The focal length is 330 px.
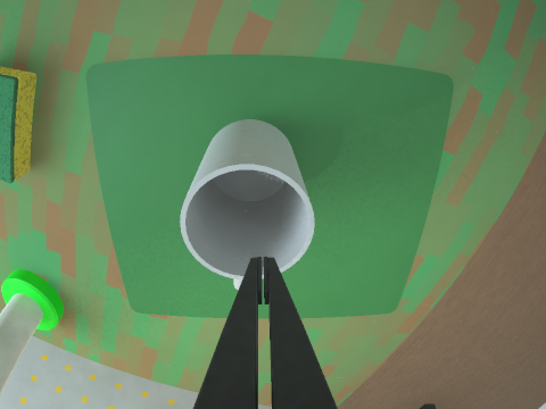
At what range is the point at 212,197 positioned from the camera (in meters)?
0.25

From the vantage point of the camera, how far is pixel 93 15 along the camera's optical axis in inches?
8.05

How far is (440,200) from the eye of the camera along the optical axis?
0.30 meters

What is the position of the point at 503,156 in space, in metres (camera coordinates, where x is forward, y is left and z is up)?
(0.278, -0.238, 0.049)

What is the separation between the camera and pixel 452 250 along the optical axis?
327 millimetres

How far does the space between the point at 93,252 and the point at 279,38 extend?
275mm

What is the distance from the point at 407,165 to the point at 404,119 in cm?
4.3

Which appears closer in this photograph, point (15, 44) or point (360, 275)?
point (15, 44)

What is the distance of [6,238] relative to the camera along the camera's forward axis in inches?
11.56

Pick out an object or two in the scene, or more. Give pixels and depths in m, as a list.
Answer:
- mug [247,202]: 0.279 m

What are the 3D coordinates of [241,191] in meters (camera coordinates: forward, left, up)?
(0.277, 0.027, 0.011)

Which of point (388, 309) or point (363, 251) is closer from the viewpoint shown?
point (363, 251)

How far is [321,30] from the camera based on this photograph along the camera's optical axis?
22.4 cm

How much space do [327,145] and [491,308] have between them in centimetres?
178.0

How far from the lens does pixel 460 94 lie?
0.25 meters

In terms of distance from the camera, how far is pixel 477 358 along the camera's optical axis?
1691mm

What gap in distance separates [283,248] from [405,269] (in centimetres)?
19.3

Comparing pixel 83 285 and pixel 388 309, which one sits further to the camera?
pixel 388 309
